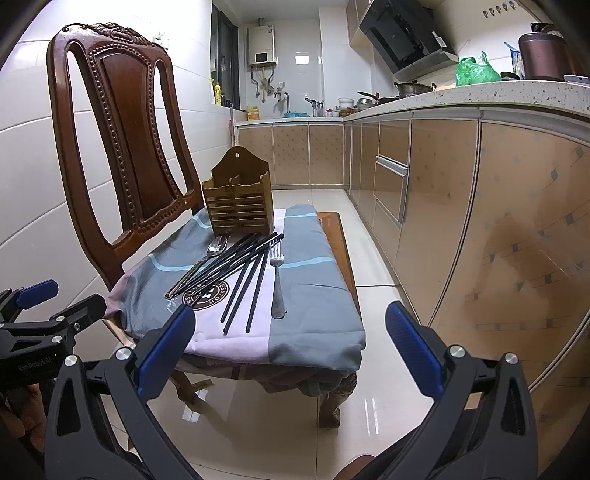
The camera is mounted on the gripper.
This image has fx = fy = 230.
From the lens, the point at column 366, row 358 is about 63.0 cm away.
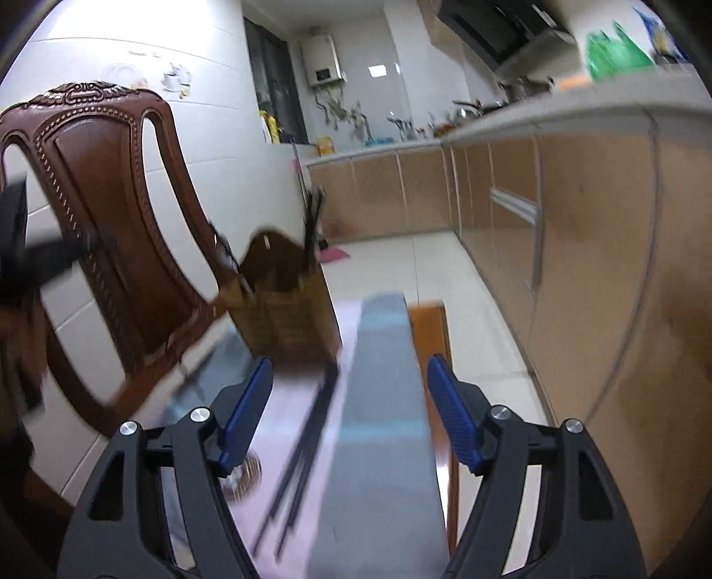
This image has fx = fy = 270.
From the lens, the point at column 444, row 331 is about 40.3 cm away.
